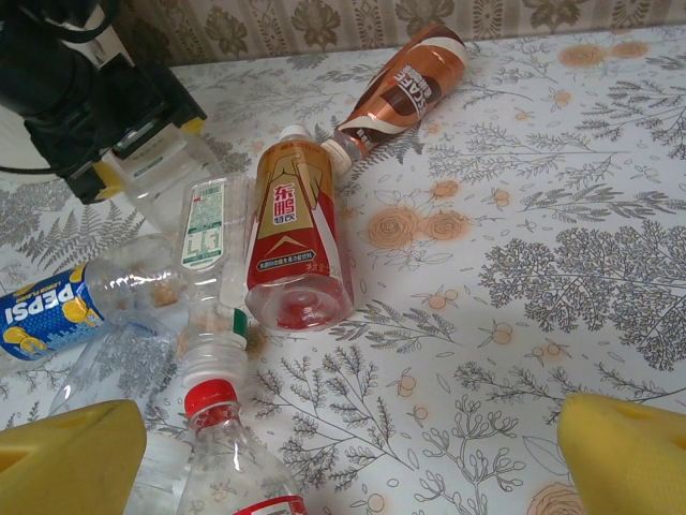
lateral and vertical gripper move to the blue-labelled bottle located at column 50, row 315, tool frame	214 millimeters to the left; 94 millimeters down.
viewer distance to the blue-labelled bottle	301 millimeters.
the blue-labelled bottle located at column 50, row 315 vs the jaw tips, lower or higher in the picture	Higher.
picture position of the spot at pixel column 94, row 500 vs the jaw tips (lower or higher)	Lower.
